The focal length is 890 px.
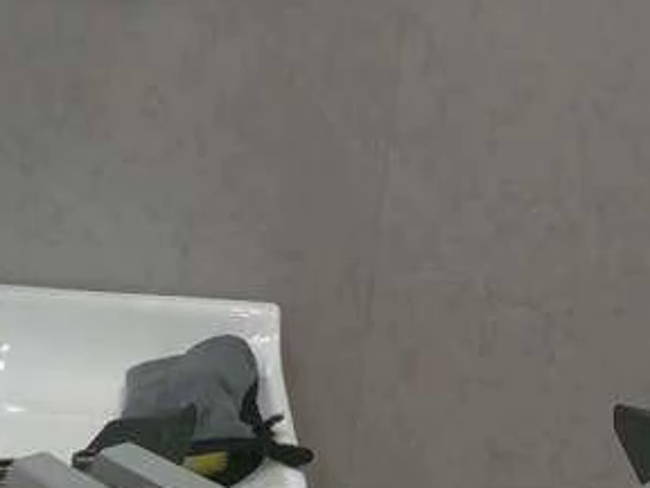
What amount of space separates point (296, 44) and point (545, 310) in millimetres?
324

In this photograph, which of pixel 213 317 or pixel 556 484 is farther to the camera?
pixel 556 484

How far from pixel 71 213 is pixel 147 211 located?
0.06 metres

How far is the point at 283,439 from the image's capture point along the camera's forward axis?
0.55 m

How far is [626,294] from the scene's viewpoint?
793mm

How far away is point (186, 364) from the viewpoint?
62.1cm

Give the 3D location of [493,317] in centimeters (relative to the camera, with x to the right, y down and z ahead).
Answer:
(15.1, 6.6, 78.4)

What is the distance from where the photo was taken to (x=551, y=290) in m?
0.79

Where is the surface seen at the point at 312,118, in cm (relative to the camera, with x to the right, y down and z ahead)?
(-1.0, -10.2, 72.0)

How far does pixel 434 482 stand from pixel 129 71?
0.46 metres

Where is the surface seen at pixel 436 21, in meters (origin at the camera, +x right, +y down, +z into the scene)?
(0.091, -0.182, 0.711)

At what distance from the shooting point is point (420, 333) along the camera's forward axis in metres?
0.78

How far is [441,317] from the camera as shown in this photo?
0.78 m

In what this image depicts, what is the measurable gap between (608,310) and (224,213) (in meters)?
0.36

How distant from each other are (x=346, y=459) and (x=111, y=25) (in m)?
0.42

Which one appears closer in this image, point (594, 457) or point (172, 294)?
point (172, 294)

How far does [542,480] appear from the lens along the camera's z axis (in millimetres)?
830

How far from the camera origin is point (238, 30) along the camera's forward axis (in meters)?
0.69

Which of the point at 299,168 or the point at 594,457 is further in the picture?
the point at 594,457

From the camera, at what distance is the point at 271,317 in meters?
0.72

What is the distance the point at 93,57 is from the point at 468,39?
299 mm
